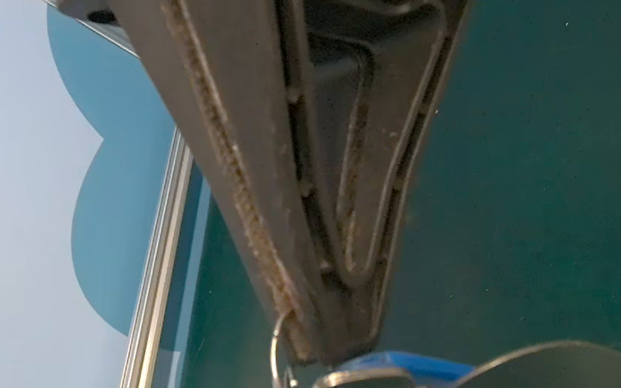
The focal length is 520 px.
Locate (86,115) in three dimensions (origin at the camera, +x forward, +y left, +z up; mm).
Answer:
(685, 307, 99)

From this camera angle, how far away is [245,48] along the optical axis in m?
0.076

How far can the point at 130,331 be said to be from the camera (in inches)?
24.43

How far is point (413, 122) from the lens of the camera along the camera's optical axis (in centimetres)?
10.3

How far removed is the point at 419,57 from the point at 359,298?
45mm

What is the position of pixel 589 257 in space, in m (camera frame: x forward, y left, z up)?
(0.358, -0.184, -0.038)

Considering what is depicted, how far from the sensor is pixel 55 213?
2.047 feet

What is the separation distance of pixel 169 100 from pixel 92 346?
60.0 centimetres

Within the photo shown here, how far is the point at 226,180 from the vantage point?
0.281ft

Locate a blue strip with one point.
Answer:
(413, 362)

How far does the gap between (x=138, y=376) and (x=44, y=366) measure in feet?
0.337

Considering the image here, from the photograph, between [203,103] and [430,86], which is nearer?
[203,103]

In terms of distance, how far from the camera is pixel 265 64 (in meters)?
0.075

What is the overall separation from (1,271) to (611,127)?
0.601 m

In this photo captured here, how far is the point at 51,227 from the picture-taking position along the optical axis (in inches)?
24.29

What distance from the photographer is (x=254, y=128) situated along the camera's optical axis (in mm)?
79
